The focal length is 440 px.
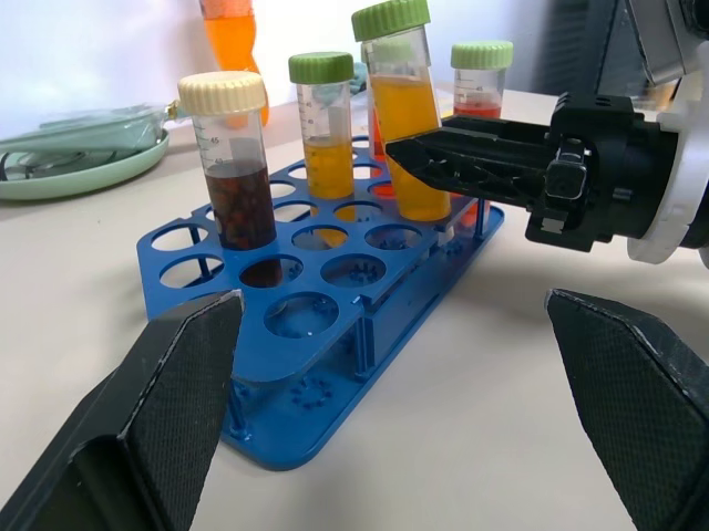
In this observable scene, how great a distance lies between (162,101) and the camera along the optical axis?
1.822ft

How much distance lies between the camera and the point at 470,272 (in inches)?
10.30

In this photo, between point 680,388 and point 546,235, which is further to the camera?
point 546,235

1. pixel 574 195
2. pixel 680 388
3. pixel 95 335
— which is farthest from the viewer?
pixel 95 335

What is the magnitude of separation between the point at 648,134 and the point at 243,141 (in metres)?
0.158

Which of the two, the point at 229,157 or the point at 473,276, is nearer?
the point at 229,157

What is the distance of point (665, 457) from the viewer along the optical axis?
0.064m

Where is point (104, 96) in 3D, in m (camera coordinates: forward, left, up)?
(0.515, 0.295, 0.201)

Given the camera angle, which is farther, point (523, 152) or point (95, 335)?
point (95, 335)

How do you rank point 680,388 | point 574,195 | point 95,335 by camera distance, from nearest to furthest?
point 680,388
point 574,195
point 95,335

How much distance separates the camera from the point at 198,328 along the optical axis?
77 millimetres

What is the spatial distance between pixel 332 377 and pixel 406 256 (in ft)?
0.205

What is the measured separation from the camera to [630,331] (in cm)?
7.1

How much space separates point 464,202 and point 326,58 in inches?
4.13

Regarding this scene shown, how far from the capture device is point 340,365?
0.640ft

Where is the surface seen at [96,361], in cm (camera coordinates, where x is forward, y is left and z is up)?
(20.8, 12.3, -4.6)

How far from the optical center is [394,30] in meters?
0.182

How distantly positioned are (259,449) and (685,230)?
17.6 centimetres

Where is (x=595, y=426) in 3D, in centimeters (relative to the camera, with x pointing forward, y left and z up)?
(8.2, -4.6, -3.0)

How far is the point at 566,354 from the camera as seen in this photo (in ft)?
0.304

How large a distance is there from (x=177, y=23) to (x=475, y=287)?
51.0cm

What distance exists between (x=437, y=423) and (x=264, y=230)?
11.5 cm

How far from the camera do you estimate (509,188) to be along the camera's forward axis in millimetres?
183
